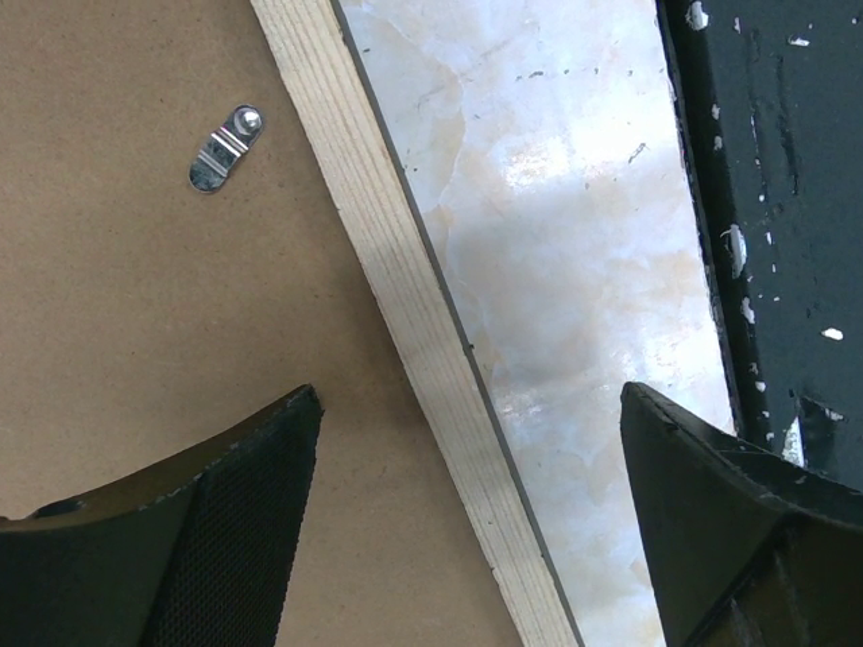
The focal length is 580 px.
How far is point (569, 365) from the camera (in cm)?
16.4
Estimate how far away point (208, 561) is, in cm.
8.4
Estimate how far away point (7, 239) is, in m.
0.138
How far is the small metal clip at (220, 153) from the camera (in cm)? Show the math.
Actual size: about 2.2 cm
Edges: (195, 186), (254, 109)
Size in the image = sqrt((254 - 195)^2 + (186 - 109)^2) = 97 px
Distance from the camera = focal length * actual size / size in the image = 580 * 2.2 / 97 = 13.2 cm
